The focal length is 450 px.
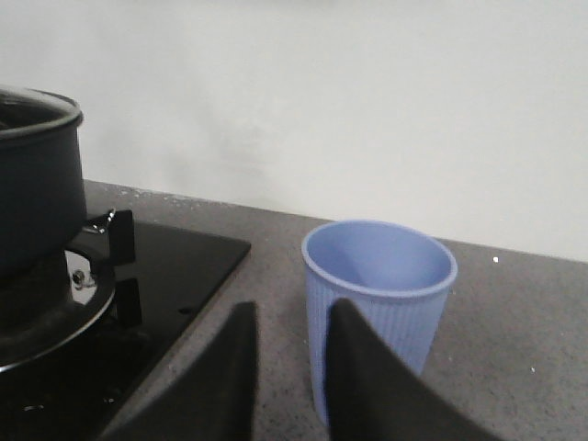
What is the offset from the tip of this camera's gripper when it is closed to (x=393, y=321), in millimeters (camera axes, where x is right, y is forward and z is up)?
(45, 95, -20)

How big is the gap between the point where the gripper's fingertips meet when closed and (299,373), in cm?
20.8

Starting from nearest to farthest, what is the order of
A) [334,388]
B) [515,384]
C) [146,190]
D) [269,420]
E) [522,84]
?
[334,388] < [269,420] < [515,384] < [522,84] < [146,190]

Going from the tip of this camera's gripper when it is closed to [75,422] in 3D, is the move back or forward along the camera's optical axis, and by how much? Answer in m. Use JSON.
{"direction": "forward", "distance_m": 0.136}

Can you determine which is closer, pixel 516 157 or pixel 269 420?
pixel 269 420

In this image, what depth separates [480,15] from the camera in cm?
43.0

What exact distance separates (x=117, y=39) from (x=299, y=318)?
1.229ft

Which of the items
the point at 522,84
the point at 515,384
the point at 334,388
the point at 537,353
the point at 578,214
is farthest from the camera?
the point at 578,214

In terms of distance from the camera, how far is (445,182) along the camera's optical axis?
19.49 inches

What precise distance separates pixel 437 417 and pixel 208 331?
0.977 feet

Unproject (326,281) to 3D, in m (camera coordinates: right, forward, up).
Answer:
(0.017, 0.217, -0.035)

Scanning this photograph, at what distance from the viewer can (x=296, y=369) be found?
31.2cm

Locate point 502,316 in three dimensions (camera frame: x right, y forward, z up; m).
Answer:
(0.178, 0.385, -0.090)

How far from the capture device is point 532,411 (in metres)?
0.288

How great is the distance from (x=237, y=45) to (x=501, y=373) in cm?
39.5

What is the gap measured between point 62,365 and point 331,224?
19.3 centimetres

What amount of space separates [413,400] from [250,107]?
0.469 m

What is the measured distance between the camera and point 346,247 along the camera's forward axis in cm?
27.9

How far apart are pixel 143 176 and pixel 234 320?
0.513 metres

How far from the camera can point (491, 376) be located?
0.315m

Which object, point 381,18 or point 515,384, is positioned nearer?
point 515,384

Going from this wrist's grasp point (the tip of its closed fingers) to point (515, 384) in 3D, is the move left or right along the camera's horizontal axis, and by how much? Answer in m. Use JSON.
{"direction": "right", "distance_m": 0.149}

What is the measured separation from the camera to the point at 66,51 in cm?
52.9

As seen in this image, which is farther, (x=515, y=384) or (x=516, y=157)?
(x=516, y=157)

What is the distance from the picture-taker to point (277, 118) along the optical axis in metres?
0.510

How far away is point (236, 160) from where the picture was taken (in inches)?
21.27

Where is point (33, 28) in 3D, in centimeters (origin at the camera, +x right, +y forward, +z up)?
(-29.7, 52.6, 20.9)
